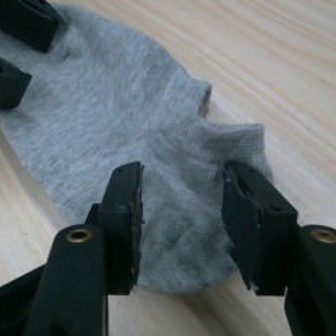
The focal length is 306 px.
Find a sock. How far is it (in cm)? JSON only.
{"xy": [97, 111], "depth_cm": 14.3}
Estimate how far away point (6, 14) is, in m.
0.155
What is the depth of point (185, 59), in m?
0.162
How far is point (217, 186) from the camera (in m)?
0.099
